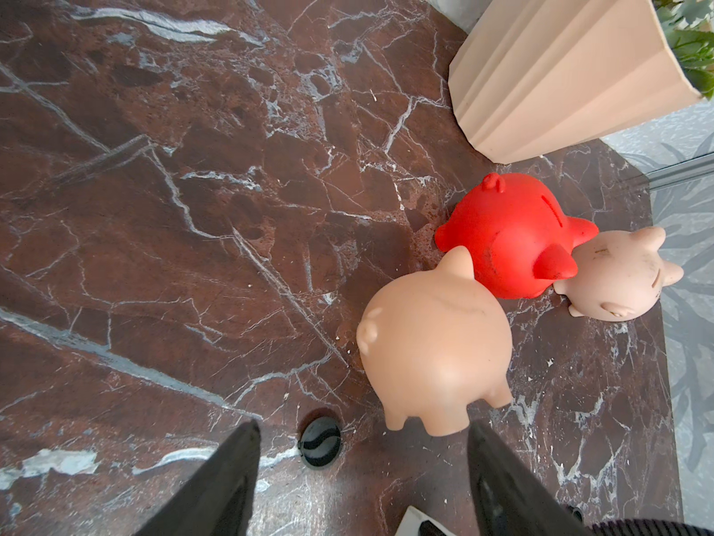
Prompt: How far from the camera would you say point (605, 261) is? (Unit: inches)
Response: It's roughly 14.7 inches from the lens.

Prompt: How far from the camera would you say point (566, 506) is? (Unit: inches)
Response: It's roughly 14.9 inches from the lens.

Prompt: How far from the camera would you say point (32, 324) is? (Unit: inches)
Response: It's roughly 6.7 inches from the lens.

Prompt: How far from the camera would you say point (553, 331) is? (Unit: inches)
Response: It's roughly 16.3 inches from the lens.

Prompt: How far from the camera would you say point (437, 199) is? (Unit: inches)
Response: It's roughly 13.3 inches from the lens.

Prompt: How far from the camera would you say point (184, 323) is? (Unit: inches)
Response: It's roughly 8.1 inches from the lens.

